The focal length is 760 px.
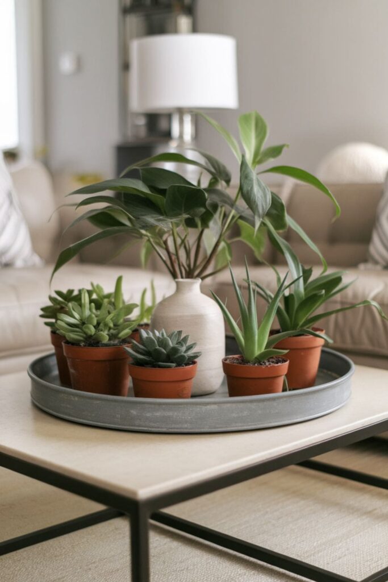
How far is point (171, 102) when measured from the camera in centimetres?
351

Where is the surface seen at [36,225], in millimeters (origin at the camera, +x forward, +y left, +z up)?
(2836, 587, 243)

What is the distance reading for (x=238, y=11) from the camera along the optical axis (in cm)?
469

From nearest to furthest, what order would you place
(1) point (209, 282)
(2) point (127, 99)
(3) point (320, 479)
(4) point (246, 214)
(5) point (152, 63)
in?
(4) point (246, 214) → (3) point (320, 479) → (1) point (209, 282) → (5) point (152, 63) → (2) point (127, 99)

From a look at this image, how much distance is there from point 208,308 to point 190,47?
99.4 inches

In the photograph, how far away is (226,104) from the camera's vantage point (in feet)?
11.9

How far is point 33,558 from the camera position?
1350 mm

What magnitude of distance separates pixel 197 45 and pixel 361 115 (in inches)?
45.8

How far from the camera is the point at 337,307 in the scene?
2104 mm

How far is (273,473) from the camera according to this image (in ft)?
5.82

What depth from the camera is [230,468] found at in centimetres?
86

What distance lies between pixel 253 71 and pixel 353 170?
55.0 inches

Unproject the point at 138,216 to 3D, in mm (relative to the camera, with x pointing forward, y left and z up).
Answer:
(1172, 86, 114)

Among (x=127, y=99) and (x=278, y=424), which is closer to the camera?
(x=278, y=424)

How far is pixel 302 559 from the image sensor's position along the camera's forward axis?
133cm

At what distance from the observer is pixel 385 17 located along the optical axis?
4020 mm

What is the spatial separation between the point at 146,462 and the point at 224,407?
16 centimetres

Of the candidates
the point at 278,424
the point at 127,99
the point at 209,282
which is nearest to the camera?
the point at 278,424

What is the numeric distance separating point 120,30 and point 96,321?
14.8 feet

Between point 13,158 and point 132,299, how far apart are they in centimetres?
355

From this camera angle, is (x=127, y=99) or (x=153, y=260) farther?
(x=127, y=99)

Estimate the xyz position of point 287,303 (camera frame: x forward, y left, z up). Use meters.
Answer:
(1.24, -0.15, -0.02)

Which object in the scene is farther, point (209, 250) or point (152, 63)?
point (152, 63)
